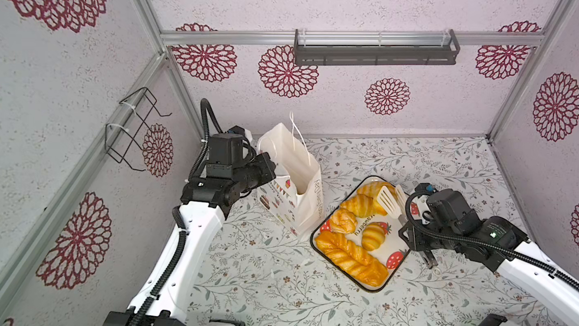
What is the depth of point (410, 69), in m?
1.062
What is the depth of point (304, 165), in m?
0.903
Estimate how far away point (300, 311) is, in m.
0.827
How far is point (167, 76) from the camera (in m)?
1.026
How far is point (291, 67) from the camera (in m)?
1.048
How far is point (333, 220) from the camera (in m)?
0.954
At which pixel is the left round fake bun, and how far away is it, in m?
(343, 221), 0.951 m
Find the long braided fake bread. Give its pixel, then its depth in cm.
(353, 259), 88.0 cm
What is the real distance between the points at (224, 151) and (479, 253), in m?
0.484
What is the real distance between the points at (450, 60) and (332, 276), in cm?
72.7
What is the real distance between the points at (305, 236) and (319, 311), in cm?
21.9
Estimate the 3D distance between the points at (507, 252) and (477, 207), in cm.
58.2
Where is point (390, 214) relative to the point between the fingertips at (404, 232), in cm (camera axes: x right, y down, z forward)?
-3.0, -4.2, 2.1
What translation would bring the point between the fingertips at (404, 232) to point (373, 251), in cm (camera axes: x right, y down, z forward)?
-5.8, 9.2, 15.5
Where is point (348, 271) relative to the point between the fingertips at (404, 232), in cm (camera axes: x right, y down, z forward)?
-13.5, 12.9, 8.7
